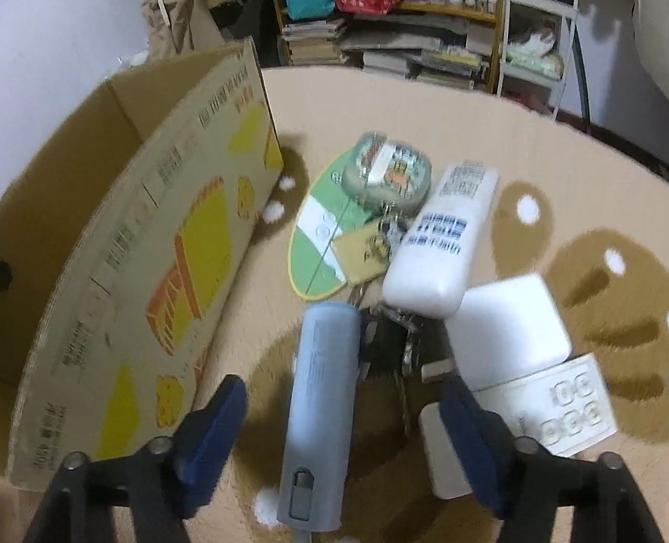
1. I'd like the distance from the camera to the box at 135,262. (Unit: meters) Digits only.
0.111
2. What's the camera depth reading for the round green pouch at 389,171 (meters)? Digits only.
0.200
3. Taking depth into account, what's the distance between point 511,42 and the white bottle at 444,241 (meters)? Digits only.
0.916
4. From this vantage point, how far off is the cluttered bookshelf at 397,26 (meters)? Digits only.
0.799
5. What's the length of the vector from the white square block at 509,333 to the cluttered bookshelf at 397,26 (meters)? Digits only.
1.053
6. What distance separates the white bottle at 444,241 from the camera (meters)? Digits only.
0.159
